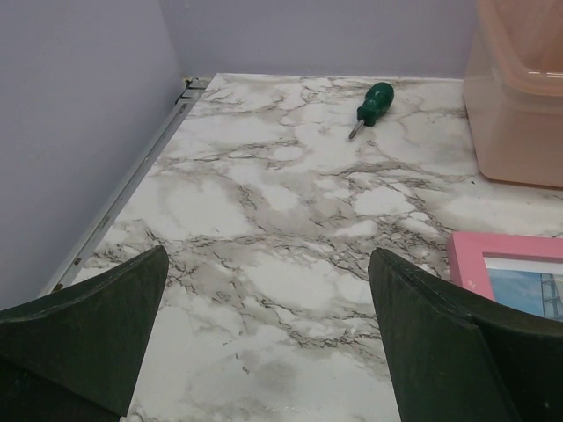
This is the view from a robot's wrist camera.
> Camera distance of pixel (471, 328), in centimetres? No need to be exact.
7 cm or so.
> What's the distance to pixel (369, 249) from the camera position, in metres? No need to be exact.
0.31 m.
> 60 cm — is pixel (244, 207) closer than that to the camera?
yes
